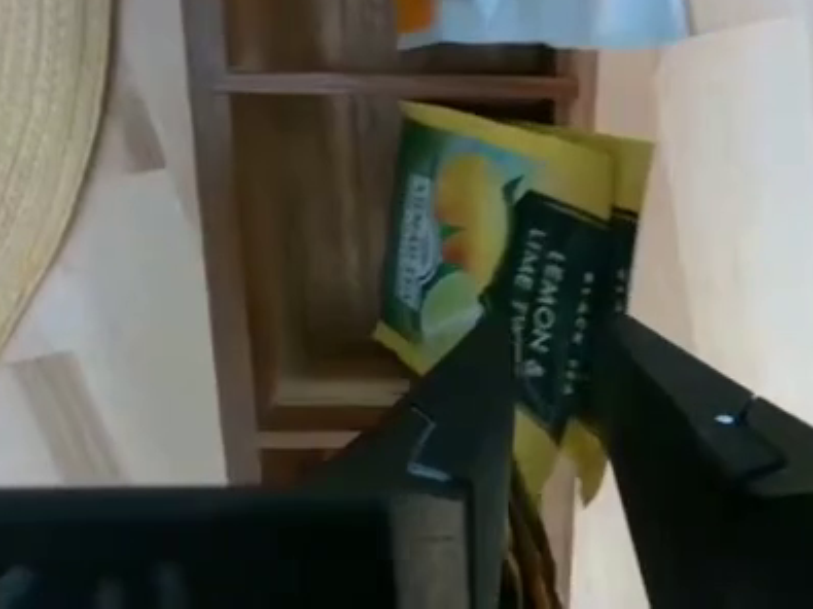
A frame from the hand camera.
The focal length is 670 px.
The left/right displacement of the yellow lemon tea sachet @ (501, 188) relative to the tool tip is 1.1 centimeters left.
The yellow lemon tea sachet @ (501, 188) lies at roughly 13.3 centimeters from the camera.
